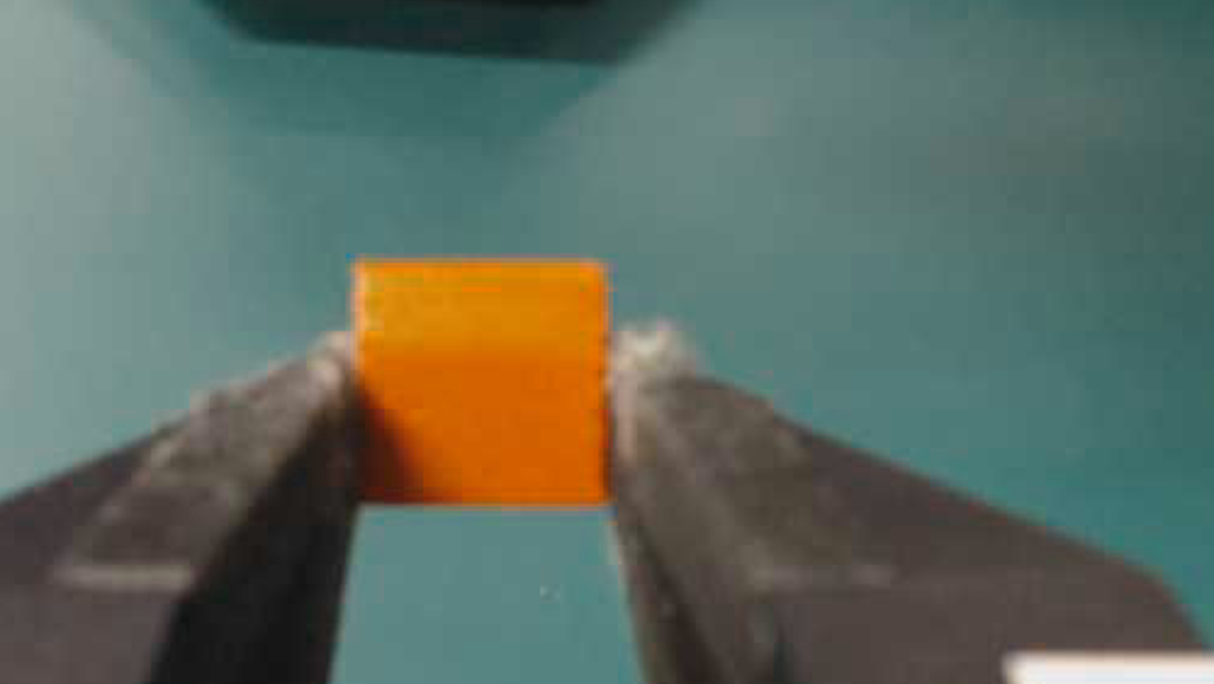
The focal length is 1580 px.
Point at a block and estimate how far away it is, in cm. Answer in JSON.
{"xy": [480, 378], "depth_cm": 15.1}
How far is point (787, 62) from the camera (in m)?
0.366
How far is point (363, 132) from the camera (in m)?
0.345
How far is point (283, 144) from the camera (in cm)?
34.2
